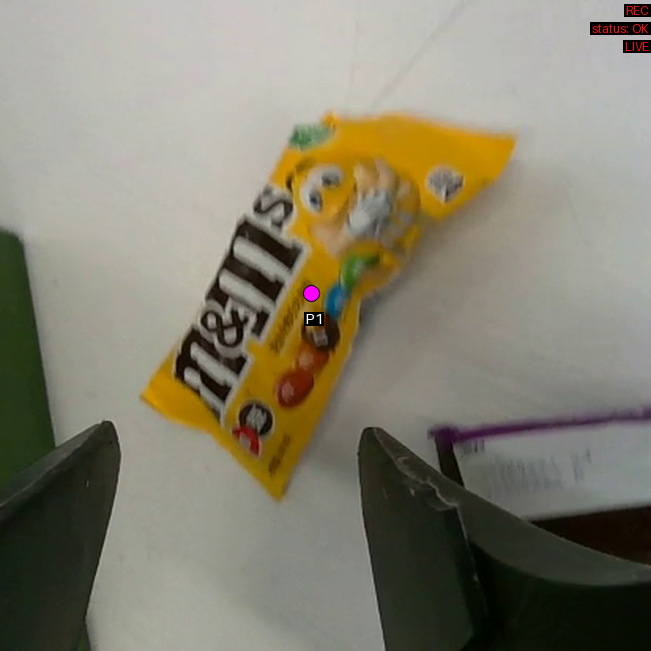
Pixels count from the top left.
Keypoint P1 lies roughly 2.0 in from the fingertips.
